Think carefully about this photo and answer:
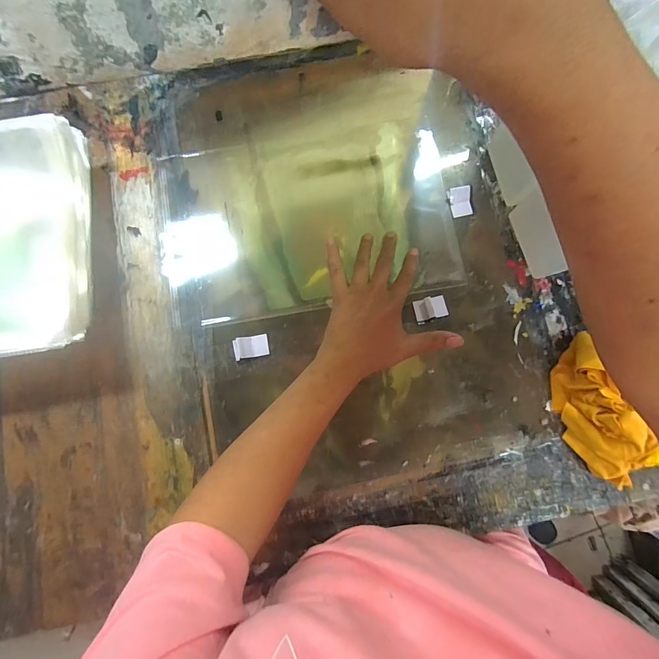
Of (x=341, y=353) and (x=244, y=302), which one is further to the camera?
(x=244, y=302)

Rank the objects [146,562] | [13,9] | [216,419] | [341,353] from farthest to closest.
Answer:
[216,419]
[341,353]
[146,562]
[13,9]

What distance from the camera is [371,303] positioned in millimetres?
400

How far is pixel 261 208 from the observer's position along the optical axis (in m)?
0.479

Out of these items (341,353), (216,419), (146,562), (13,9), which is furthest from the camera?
(216,419)

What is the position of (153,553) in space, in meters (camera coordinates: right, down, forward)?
(-0.142, 0.181, 0.283)

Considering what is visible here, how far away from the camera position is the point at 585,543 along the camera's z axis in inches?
45.04

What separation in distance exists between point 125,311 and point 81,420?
0.466ft

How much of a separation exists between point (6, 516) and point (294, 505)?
1.099 ft

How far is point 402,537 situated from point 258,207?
430 mm

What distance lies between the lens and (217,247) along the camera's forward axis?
472 millimetres

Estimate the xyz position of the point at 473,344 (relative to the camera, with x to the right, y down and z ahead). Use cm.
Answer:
(17.9, 1.9, 43.5)

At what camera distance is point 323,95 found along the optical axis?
0.502 m

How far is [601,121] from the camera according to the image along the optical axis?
0.422 feet

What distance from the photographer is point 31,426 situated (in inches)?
16.78

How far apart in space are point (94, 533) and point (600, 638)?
0.478m

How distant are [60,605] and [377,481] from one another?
0.379m

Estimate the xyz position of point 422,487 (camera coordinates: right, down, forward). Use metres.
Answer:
(0.109, 0.185, 0.410)

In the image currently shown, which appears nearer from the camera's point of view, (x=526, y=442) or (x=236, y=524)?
(x=236, y=524)

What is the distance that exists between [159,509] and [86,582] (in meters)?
0.110

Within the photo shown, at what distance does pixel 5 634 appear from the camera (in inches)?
15.22

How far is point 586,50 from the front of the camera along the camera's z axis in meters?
0.123

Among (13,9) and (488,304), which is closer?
(13,9)
